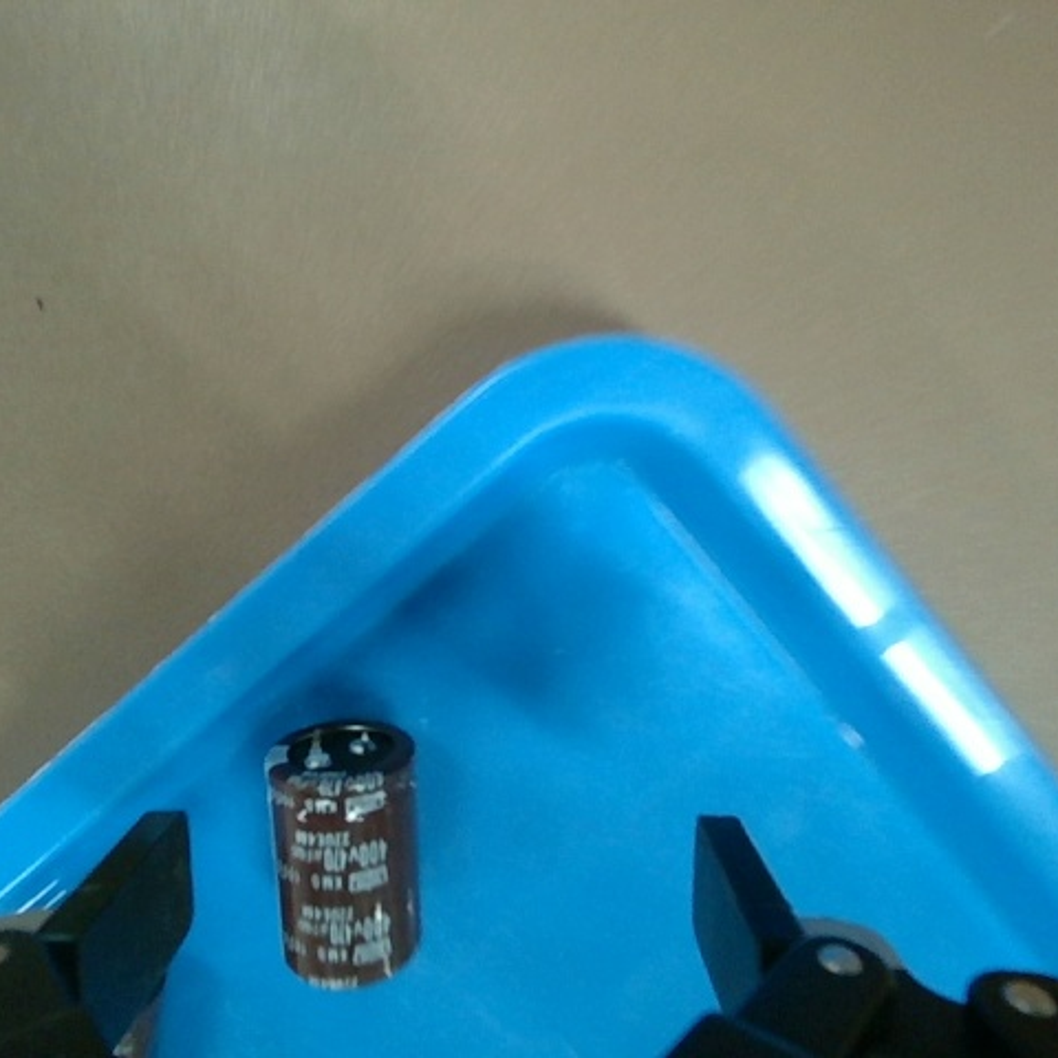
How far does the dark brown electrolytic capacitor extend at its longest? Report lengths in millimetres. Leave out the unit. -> 50
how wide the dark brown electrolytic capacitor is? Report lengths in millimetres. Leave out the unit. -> 26
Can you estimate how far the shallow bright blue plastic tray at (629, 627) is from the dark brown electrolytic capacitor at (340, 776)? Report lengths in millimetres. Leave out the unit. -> 67
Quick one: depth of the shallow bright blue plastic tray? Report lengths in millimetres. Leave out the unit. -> 181
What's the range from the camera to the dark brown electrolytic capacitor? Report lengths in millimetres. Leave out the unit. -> 154
